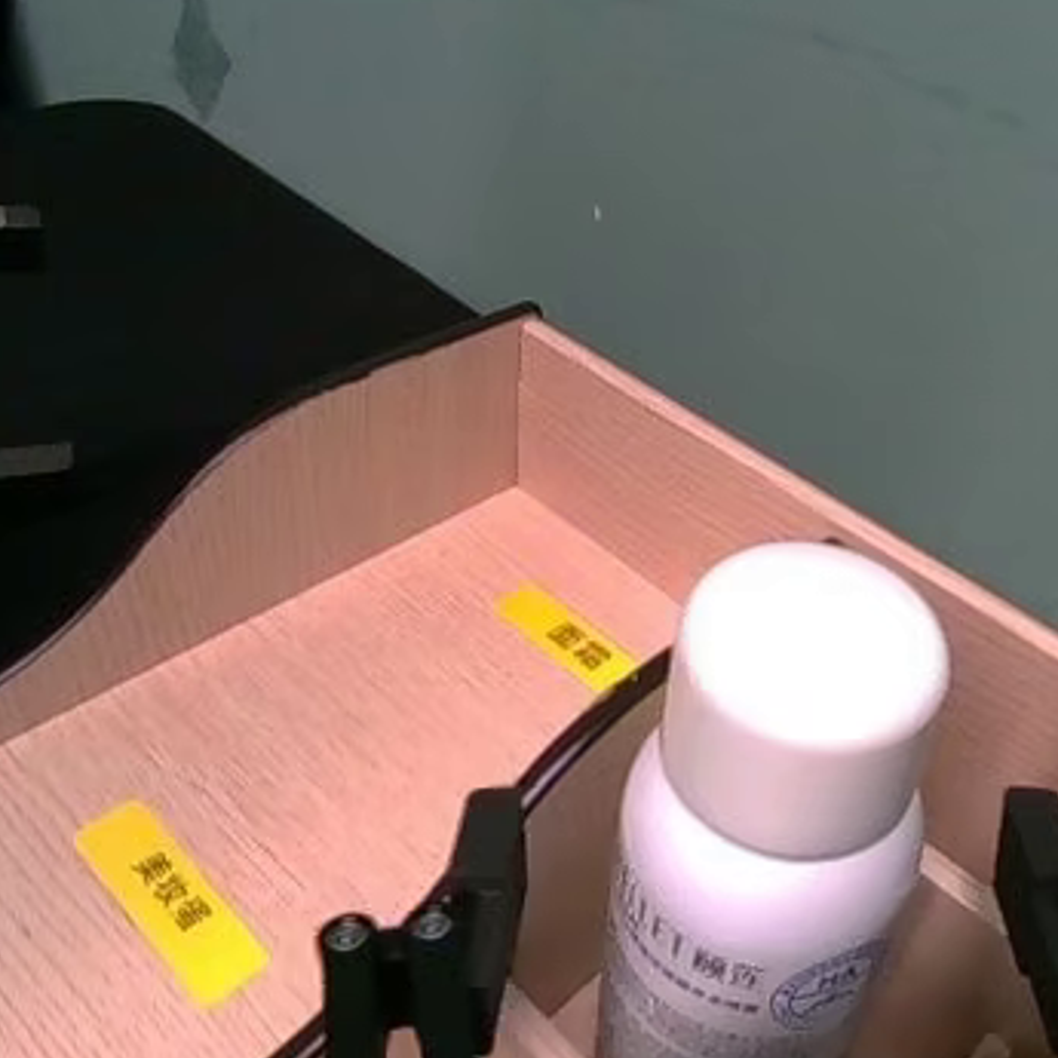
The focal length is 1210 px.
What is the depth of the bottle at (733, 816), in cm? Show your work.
Real size ≈ 4.1 cm
Endpoints: (623, 800), (920, 845)
Size in the image = √((920 − 623)² + (845 − 800)²) = 300 px
Distance from the camera = focal length × real size ÷ size in the image = 1210 × 4.1 ÷ 300 = 16.5 cm
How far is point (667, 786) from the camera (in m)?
0.163
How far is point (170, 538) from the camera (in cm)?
26.0
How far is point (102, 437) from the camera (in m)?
0.473
